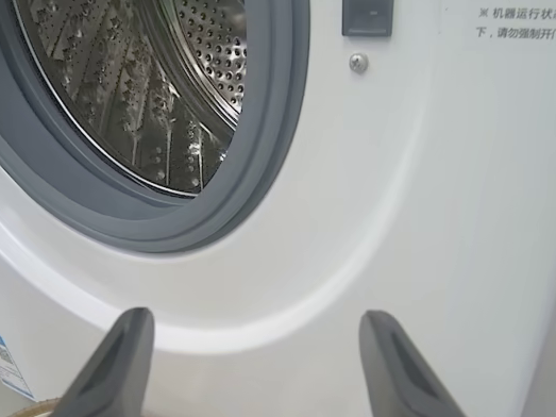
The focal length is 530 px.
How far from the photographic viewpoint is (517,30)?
18.7 centimetres

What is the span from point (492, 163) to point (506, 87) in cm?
2.9

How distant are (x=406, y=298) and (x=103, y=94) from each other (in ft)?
1.308

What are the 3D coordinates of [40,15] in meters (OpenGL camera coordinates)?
(-0.214, 0.175, -0.469)

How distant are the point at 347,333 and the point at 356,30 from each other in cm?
15.7

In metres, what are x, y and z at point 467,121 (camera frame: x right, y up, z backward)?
(0.072, 0.033, -0.209)

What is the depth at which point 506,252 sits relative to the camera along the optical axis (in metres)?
0.224

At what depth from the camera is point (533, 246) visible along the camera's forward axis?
21.7 centimetres

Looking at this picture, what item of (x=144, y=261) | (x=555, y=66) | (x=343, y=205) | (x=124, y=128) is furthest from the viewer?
(x=124, y=128)

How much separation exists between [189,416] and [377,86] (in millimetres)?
313

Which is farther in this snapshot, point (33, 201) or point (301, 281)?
point (33, 201)

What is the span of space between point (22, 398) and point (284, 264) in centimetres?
48.5

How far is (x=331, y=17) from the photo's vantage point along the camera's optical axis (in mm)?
236

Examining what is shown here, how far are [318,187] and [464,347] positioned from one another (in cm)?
10.6

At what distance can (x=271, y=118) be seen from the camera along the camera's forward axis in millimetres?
271

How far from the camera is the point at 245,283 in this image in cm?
34.2

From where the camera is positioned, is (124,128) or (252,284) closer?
(252,284)

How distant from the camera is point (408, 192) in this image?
234mm

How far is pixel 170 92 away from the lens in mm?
573

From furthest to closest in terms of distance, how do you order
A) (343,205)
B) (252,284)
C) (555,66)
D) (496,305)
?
(252,284), (343,205), (496,305), (555,66)

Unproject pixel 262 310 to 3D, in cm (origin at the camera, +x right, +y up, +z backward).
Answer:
(-1.0, -6.7, -34.1)

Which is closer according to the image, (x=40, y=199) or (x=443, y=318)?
(x=443, y=318)

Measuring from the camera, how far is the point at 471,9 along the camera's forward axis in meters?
0.190
